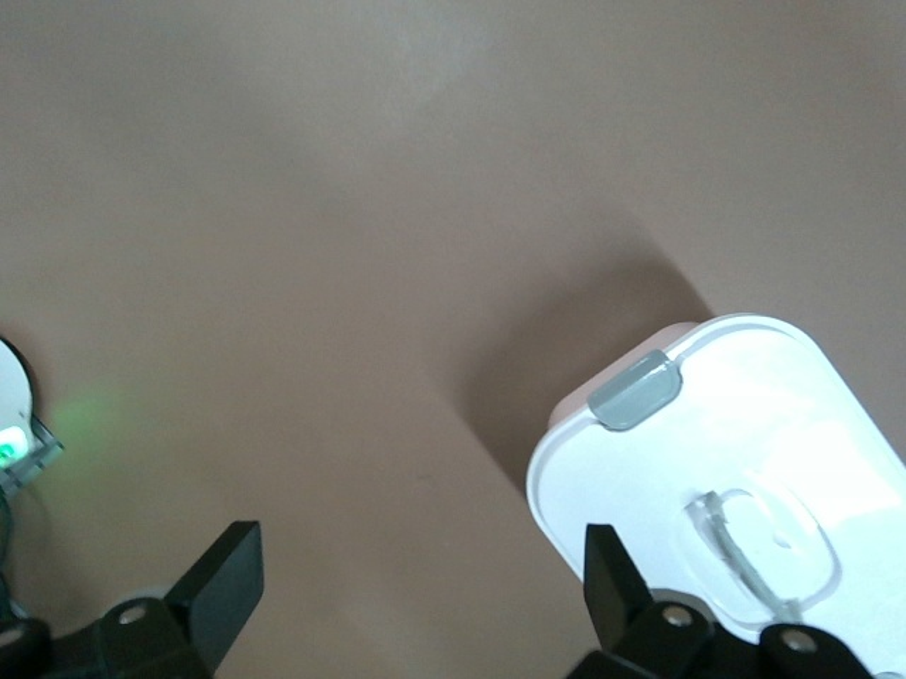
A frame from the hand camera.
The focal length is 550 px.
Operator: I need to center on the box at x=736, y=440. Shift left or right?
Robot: Right.
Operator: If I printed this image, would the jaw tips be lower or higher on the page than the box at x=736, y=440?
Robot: Lower.
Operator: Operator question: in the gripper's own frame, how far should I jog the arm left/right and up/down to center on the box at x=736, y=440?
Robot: Right by 21.2 cm; down by 2.7 cm.
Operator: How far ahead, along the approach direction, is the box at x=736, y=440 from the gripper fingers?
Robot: 22.9 cm.
